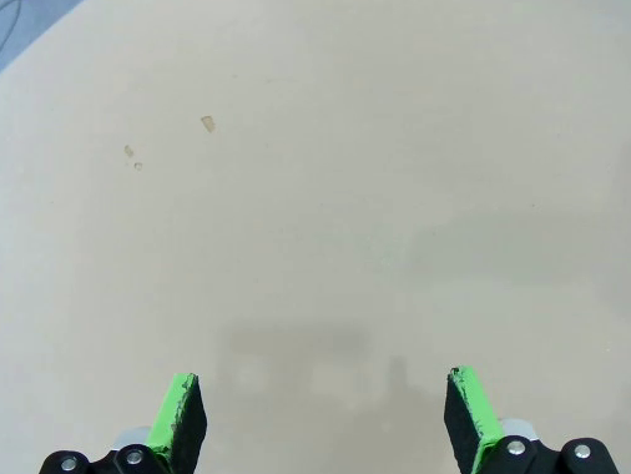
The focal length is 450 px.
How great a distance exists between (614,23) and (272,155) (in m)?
0.291

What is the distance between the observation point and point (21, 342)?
0.980 ft

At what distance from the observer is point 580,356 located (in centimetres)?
24.2

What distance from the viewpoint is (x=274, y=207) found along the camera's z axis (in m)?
0.289

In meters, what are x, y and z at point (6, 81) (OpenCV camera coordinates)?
(-0.298, -0.151, 0.345)

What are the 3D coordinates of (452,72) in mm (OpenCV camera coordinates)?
(92, -113, 285)

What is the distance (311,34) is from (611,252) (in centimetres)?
25.9

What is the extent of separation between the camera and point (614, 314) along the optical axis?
0.796 feet

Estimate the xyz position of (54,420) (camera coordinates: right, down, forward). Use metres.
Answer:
(-0.204, 0.138, 0.287)

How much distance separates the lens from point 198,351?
280mm

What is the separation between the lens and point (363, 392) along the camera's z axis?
0.262 m

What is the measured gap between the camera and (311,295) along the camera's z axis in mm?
276

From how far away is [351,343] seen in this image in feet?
0.876

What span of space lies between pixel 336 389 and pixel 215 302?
0.311 feet

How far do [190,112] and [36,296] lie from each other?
0.604 ft

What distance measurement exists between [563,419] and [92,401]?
322 millimetres

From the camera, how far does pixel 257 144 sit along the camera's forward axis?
11.74 inches
